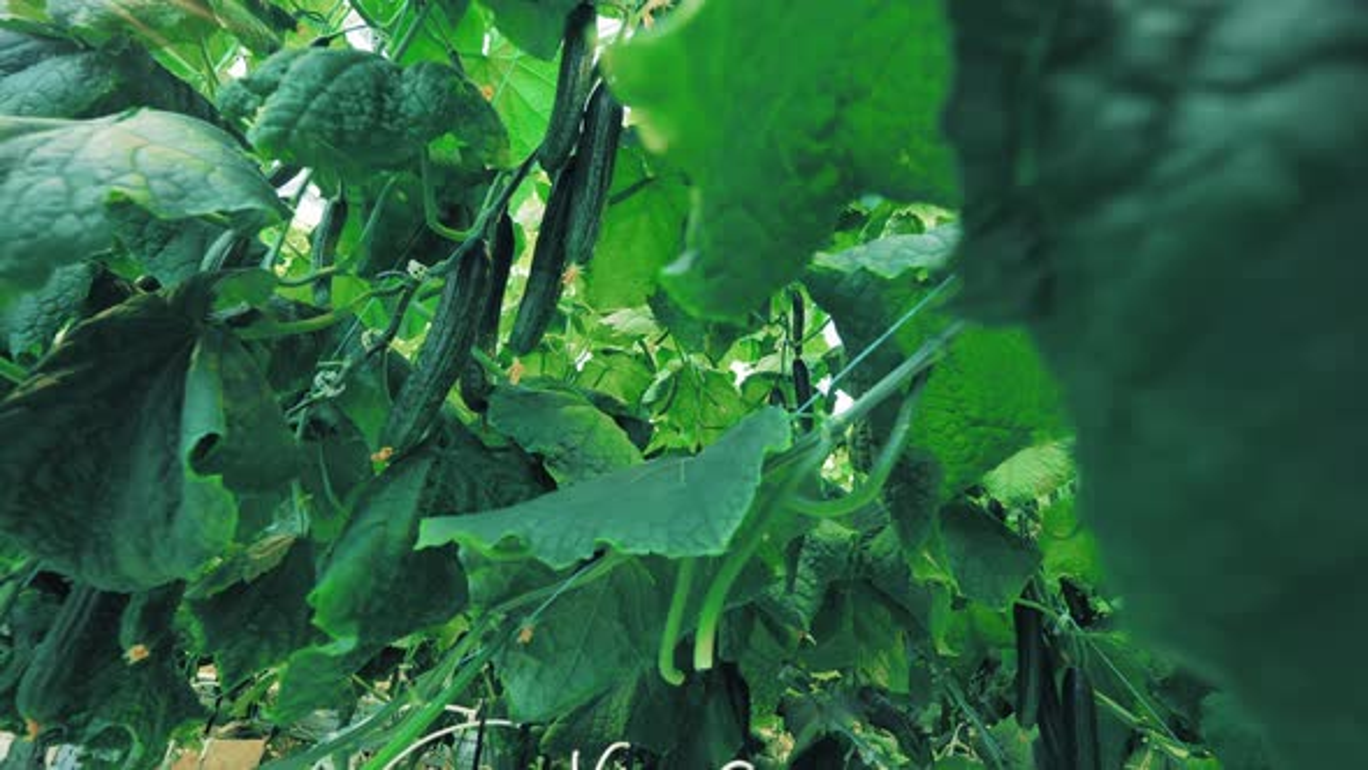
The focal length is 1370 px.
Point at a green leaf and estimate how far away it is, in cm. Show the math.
Position in the image: (636, 506)
Endpoints: (418, 543), (784, 446)
Apparent span = √((784 - 418)² + (543 - 446)²) = 379 px
Actual span ≈ 21.8 cm
Distance = focal length · actual span / apparent span = 1370 · 21.8 / 379 = 78.8 cm
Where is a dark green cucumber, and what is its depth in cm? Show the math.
Position in the image: (441, 351)
Endpoints: (397, 451), (485, 244)
Apparent span = √((485 - 397)² + (451 - 244)²) = 225 px
Actual span ≈ 16.8 cm
Distance = focal length · actual span / apparent span = 1370 · 16.8 / 225 = 102.3 cm
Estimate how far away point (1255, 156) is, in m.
0.37
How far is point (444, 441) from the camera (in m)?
1.09
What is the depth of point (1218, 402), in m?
0.37
